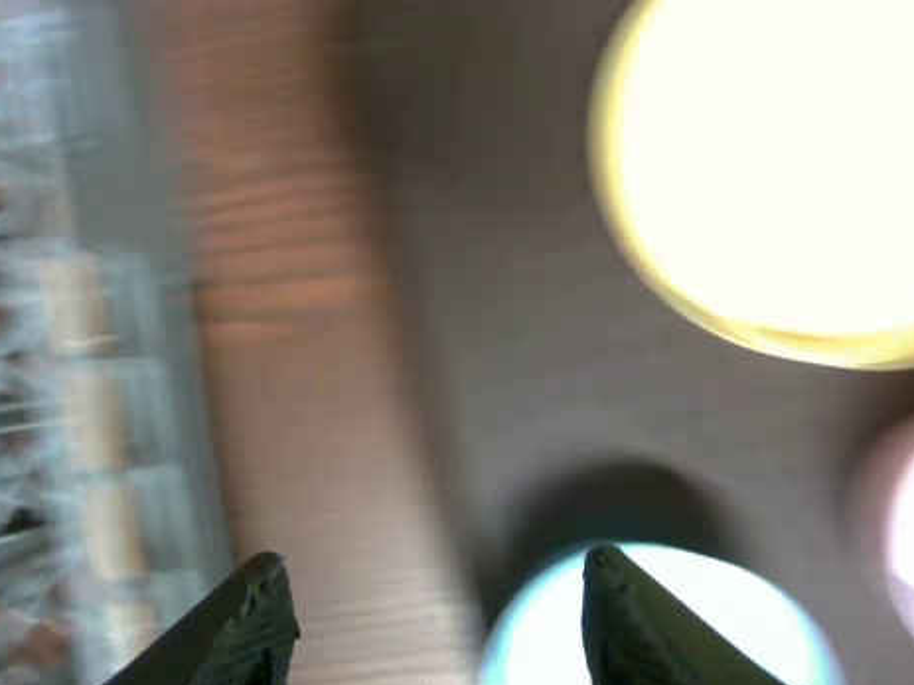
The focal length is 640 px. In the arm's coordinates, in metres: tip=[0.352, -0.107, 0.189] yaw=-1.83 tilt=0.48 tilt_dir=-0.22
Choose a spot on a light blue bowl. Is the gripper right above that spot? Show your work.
Light blue bowl: at (533, 674)
Where the gripper would land: (426, 443)
Error right in the image ≈ 0.048 m
Error up in the image ≈ -0.101 m
Image right, in the arm's axes = (cos(yaw), sin(yaw)) = (cos(-1.83), sin(-1.83)) = (-0.256, -0.967)
Image up, in the arm's axes = (-sin(yaw), cos(yaw)) = (0.967, -0.256)
Move = error right · image right + error up · image up = 0.048 · (-0.256, -0.967) + (-0.101) · (0.967, -0.256) = (-0.110, -0.021) m
New position = tip + move = (0.352, -0.107) + (-0.110, -0.021) = (0.242, -0.128) m
Length of the move = √((-0.110)² + (-0.021)²) = 0.112 m
Lined up (within 0.02 m)? 0.112 ≥ 0.02, so no
